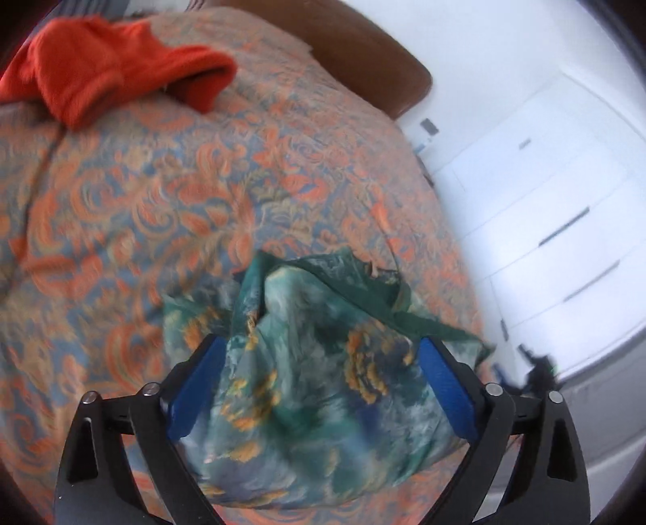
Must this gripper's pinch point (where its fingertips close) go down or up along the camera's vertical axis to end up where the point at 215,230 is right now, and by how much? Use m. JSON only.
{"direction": "up", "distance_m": 0.086}

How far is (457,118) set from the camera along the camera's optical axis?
1.751 metres

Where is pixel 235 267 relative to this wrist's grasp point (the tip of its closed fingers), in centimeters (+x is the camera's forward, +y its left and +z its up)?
(16.9, 10.5, 3.8)

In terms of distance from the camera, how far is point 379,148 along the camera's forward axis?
3.280ft

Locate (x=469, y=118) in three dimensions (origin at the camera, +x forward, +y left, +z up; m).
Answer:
(1.743, -1.411, 1.430)

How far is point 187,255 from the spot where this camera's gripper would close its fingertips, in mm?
208

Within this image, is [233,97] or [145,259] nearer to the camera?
[145,259]

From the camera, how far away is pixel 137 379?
173 mm

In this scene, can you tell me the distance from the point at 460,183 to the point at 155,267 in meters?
2.542

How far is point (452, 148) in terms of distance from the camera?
203.9cm

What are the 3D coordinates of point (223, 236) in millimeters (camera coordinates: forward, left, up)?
(310, 126, 45)

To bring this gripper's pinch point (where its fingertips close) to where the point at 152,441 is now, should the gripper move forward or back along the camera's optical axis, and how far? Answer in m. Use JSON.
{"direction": "back", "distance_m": 0.085}

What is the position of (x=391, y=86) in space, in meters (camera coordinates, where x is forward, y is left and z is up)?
(1.472, -0.540, 1.388)

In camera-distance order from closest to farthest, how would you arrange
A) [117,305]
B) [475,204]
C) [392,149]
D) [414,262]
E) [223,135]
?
1. [117,305]
2. [223,135]
3. [414,262]
4. [392,149]
5. [475,204]

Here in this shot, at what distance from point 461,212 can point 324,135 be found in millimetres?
1825

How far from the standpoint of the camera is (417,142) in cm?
200.0

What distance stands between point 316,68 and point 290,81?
1.404ft

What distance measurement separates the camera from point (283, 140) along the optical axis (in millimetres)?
490

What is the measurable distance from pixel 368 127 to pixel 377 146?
181 millimetres

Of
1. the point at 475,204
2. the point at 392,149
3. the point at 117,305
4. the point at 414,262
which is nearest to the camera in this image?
the point at 117,305

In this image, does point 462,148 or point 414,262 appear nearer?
point 414,262

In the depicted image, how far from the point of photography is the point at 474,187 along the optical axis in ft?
6.356

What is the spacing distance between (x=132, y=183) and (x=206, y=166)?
12.1 centimetres

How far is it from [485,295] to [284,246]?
184.1 centimetres

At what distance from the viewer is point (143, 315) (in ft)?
0.665

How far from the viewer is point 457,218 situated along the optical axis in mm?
2016
